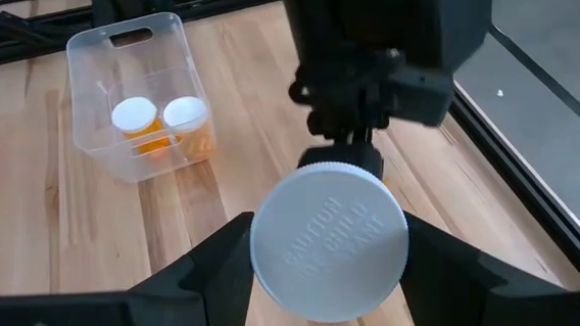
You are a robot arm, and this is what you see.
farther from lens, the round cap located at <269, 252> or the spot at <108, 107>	the spot at <108, 107>
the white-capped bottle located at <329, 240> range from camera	9.1 centimetres
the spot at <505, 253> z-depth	34.2 centimetres
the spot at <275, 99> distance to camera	46.2 centimetres
